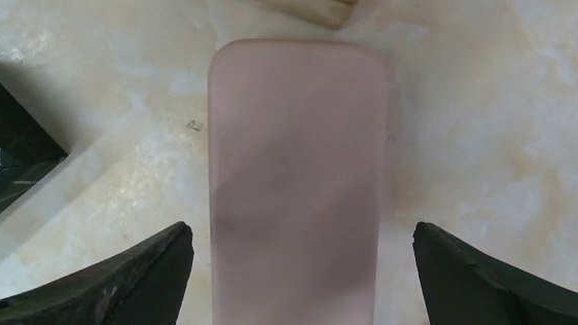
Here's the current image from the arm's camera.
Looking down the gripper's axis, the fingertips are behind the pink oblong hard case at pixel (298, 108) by 3.8 cm.
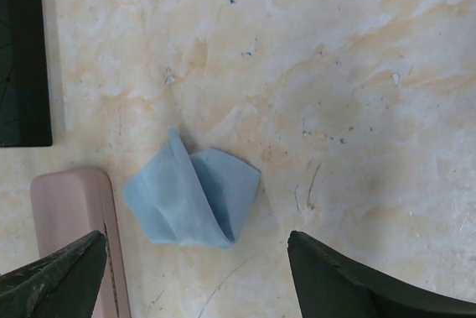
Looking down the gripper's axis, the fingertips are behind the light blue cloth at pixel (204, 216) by 3.4 cm.
